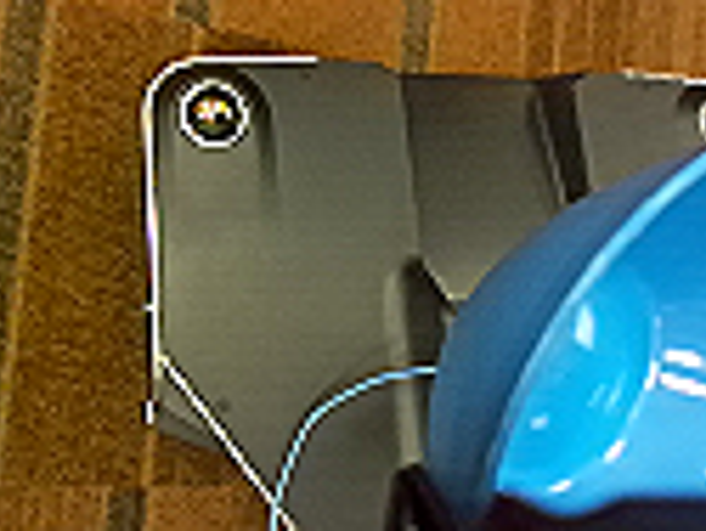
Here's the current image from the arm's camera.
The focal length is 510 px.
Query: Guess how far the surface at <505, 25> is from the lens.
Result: Its depth is about 0.842 m.
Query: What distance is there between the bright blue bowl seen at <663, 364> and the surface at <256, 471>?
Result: About 0.295 m apart.
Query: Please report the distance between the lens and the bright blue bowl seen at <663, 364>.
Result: Depth: 0.180 m.
